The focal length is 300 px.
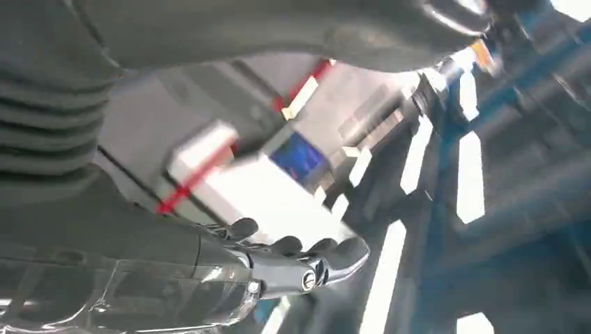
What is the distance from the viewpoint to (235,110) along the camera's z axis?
146.2 centimetres

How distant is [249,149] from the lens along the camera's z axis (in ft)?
4.835
